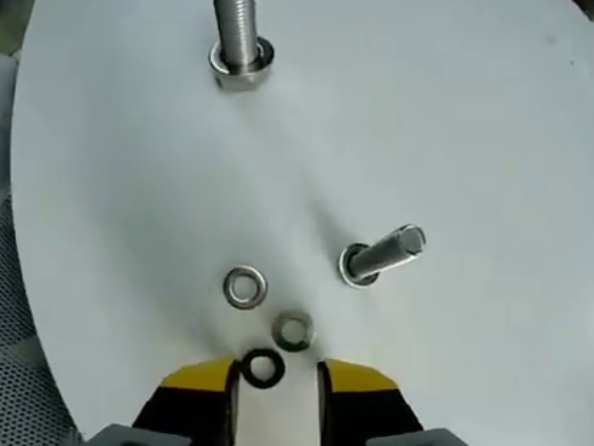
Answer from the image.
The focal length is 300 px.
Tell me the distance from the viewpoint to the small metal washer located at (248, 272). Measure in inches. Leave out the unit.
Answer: 5.4
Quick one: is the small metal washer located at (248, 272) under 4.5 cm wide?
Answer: Yes.
